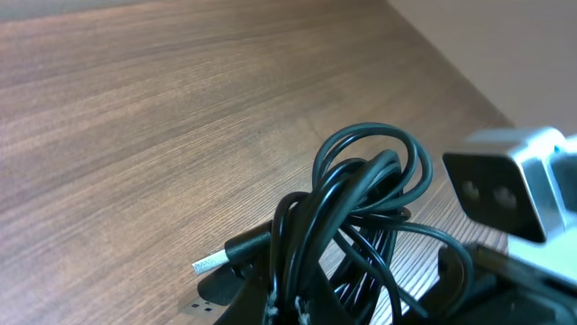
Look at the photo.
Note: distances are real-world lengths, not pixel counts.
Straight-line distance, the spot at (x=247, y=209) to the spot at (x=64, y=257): 17.8 cm.
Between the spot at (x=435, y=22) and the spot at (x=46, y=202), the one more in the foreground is the spot at (x=46, y=202).
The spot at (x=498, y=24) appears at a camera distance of 61.3 cm.
